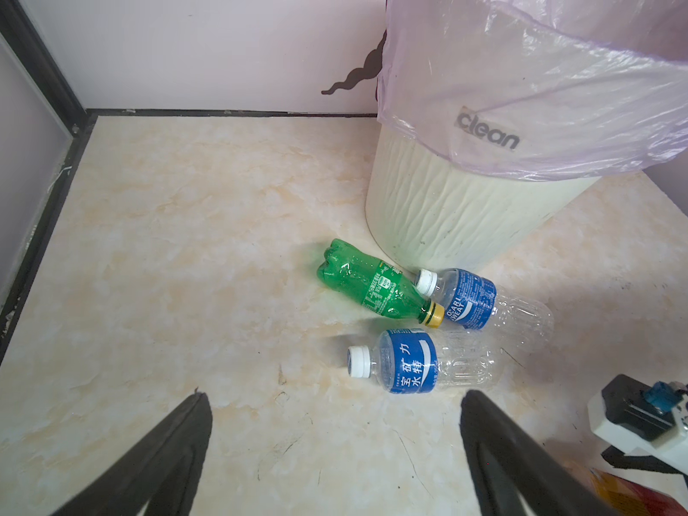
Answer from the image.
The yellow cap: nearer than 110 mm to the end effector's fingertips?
No
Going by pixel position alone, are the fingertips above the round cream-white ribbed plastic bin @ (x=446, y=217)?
No
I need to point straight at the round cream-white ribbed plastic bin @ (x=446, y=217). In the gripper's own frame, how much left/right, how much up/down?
Right: 127 mm, then down: 26 mm
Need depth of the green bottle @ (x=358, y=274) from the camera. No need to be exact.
349 mm
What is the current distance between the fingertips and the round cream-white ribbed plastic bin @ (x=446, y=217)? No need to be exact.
262 mm
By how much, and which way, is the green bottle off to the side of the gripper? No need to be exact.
Right: 34 mm
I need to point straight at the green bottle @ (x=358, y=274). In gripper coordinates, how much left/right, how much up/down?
Right: 34 mm, then down: 98 mm
